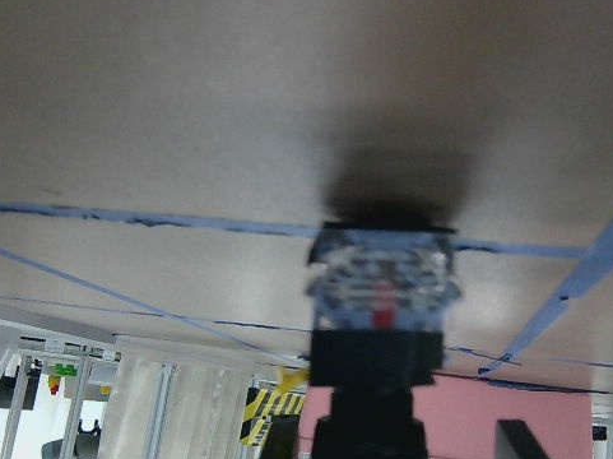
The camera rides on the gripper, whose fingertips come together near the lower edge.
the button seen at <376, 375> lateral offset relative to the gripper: Left: 0.2 inches.
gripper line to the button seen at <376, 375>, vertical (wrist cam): Up: 0.9 inches.
